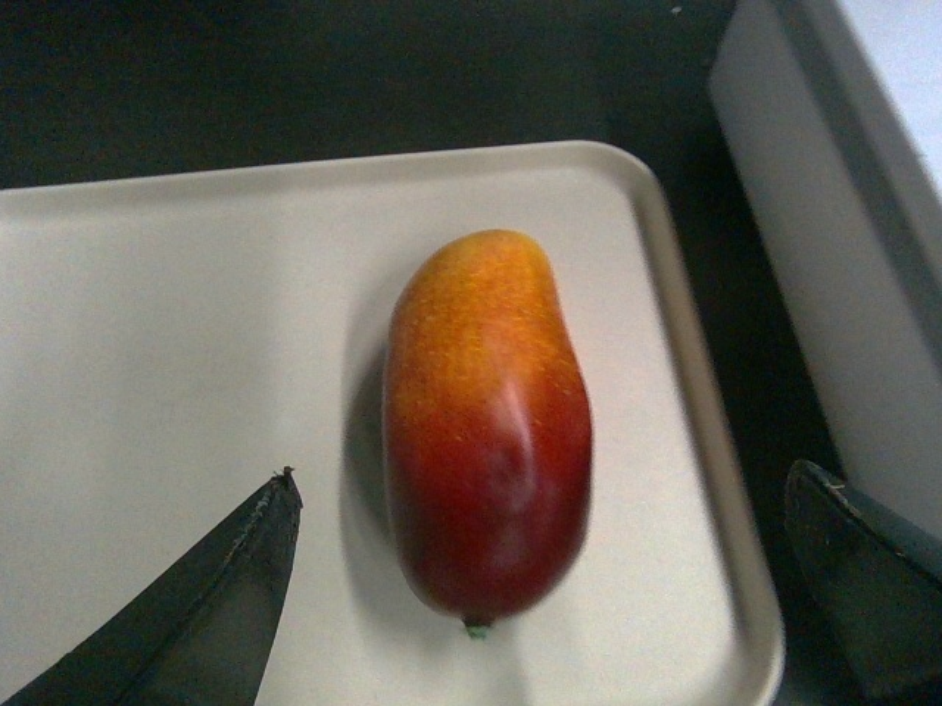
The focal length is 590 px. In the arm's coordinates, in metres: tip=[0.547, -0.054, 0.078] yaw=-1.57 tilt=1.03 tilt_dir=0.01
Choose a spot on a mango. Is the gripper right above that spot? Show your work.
Mango: pixel (486, 427)
Spot straight below the gripper: (527, 547)
Gap right in the image ≈ -0.009 m
Gap up in the image ≈ 0.026 m
Image right, in the arm's axes = (cos(yaw), sin(yaw)) = (cos(-1.57), sin(-1.57)) = (0.001, -1.000)
Image up, in the arm's axes = (-sin(yaw), cos(yaw)) = (1.000, 0.001)
Move = gap right × image right + gap up × image up = -0.009 × (0.001, -1.000) + 0.026 × (1.000, 0.001) = (0.026, 0.009) m
Target = tip + move = (0.547, -0.054) + (0.026, 0.009) = (0.573, -0.045) m
Distance to move = √(0.026² + 0.009²) = 0.028 m
Lined up (within 0.02 m)? 0.028 ≥ 0.02, so no
